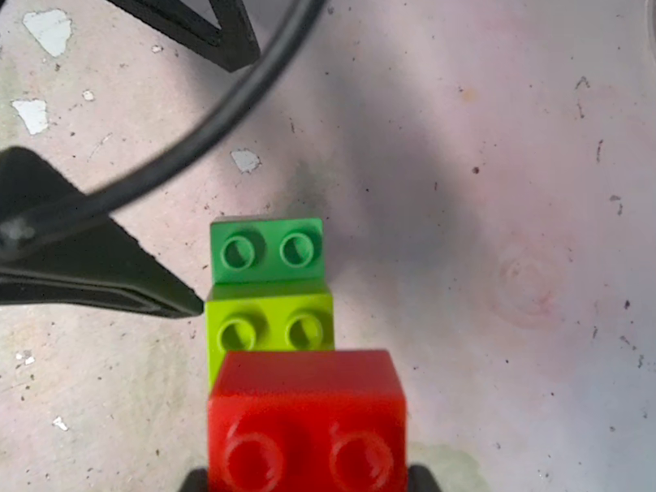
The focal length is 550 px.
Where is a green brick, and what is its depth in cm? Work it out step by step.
Pixel: (269, 317)
Endpoints: (207, 335), (334, 328)
Size in pixels = √((334 − 207)² + (335 − 328)²) = 127 px
Physical size ≈ 2.9 cm
Distance from the camera = focal length × physical size / size in pixels = 550 × 2.9 / 127 = 12.6 cm
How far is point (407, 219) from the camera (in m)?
0.258
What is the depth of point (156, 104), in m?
0.247
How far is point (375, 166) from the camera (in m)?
0.256
